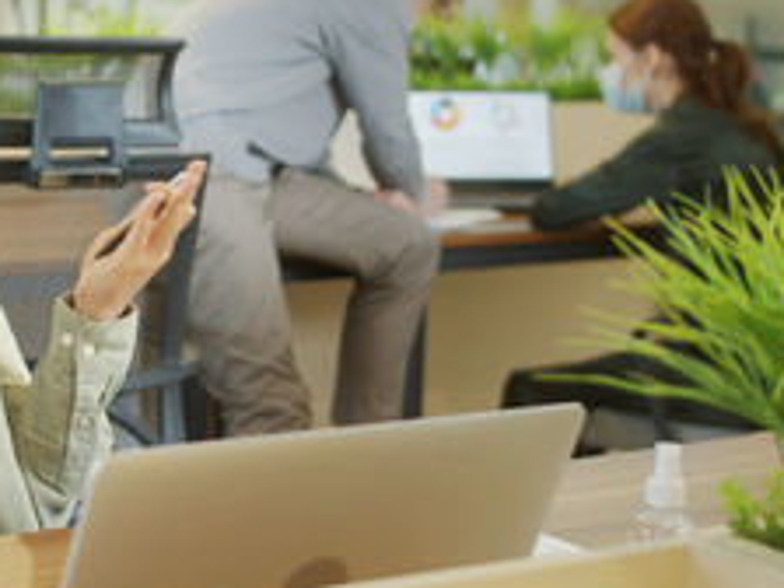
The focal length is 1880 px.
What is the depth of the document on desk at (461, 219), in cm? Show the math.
Opposite edges: (428, 222), (502, 214)
Actual span ≈ 15.8 cm
Span in pixels = √((502 − 428)² + (222 − 214)²) = 74 px
Depth = focal length × actual span ÷ span in pixels = 1880 × 15.8 ÷ 74 = 401.4 cm
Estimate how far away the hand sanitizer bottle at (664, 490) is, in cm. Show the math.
Opposite edges: (657, 442), (670, 537)
Actual span ≈ 7.4 cm
Span in pixels = √((670 − 657)² + (537 − 442)²) = 96 px
Depth = focal length × actual span ÷ span in pixels = 1880 × 7.4 ÷ 96 = 144.9 cm
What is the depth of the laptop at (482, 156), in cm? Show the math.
Opposite edges: (419, 147), (554, 147)
Actual span ≈ 32.2 cm
Span in pixels = 554 − 419 = 135 px
Depth = focal length × actual span ÷ span in pixels = 1880 × 32.2 ÷ 135 = 448.4 cm
